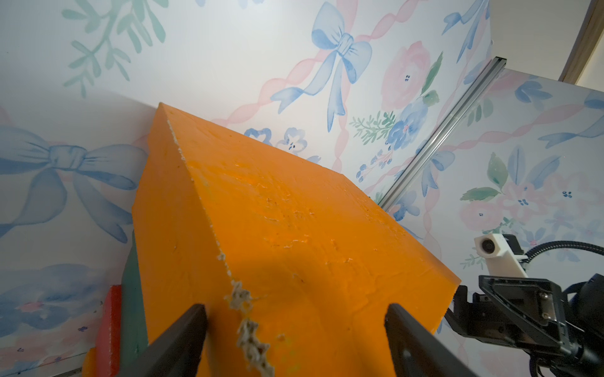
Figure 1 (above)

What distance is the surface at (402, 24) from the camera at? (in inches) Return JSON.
{"value_in": 14.4}
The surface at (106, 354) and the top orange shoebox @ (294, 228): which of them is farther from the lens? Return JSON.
{"value": "surface at (106, 354)"}
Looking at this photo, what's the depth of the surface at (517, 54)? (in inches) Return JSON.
{"value_in": 20.4}
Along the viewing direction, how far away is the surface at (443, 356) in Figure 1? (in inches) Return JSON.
{"value_in": 2.5}
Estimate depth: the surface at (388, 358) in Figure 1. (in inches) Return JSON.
{"value_in": 4.2}
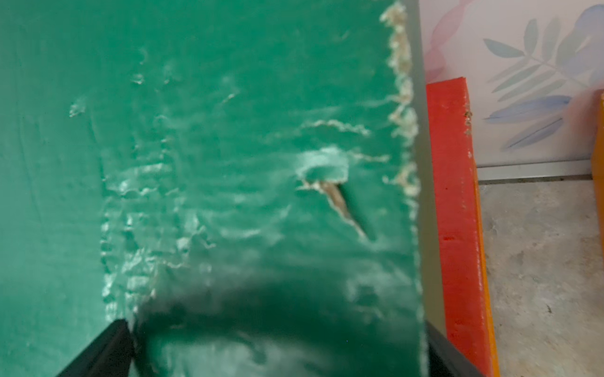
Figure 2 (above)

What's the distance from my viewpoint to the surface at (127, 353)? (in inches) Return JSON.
{"value_in": 3.5}
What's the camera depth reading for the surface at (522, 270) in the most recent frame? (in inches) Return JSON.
{"value_in": 17.1}
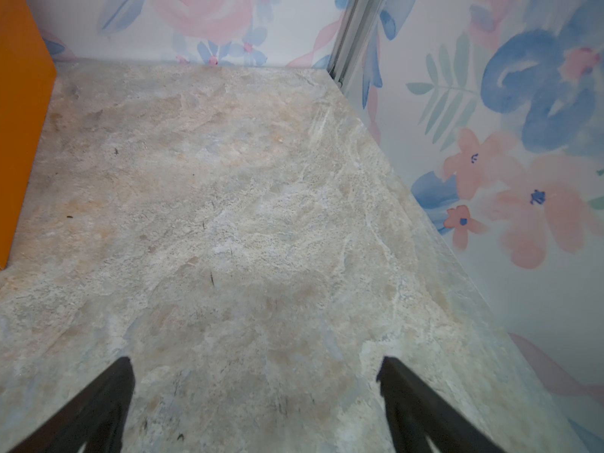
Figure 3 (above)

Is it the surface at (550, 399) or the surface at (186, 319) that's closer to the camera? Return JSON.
{"value": "surface at (186, 319)"}
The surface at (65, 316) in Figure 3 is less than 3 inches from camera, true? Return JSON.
{"value": false}
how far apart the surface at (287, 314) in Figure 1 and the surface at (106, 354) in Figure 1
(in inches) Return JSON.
{"value_in": 11.4}
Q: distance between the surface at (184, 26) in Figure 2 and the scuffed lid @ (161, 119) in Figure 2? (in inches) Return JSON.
{"value_in": 0.9}
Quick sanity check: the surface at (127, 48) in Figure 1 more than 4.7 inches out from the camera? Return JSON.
{"value": true}
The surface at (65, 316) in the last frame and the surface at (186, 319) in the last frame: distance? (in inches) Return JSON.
{"value_in": 3.1}
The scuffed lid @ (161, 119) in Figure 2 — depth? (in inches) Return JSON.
{"value_in": 3.1}
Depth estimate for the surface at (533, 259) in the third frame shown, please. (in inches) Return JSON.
{"value_in": 10.8}
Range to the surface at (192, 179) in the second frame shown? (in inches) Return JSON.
{"value_in": 3.8}
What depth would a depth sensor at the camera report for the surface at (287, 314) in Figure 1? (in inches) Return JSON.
{"value_in": 3.7}
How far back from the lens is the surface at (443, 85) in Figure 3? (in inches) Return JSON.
{"value_in": 12.7}
